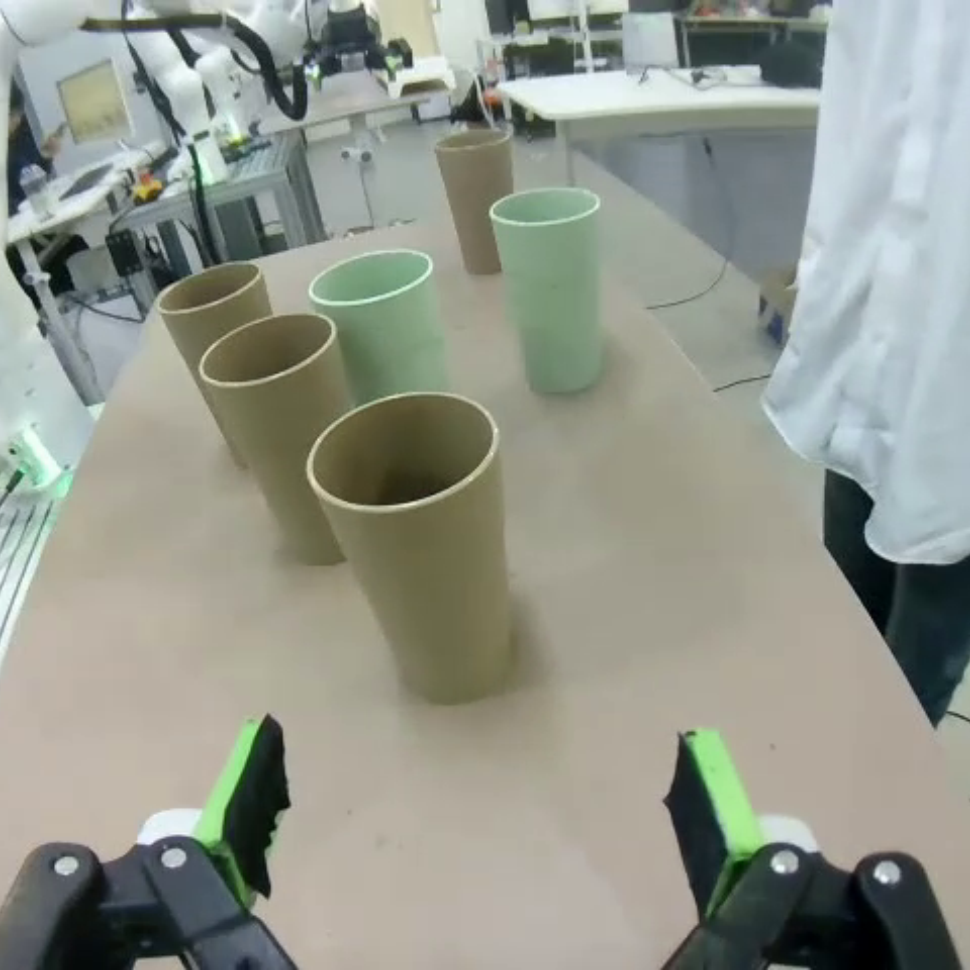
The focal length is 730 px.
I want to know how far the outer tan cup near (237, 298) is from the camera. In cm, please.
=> The outer tan cup near (237, 298) sits about 51.4 centimetres away.
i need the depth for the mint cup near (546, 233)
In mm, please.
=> About 510 millimetres.
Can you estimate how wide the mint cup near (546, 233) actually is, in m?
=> 0.076 metres
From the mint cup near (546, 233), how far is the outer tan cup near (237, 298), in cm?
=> I'd say 23.6 centimetres.
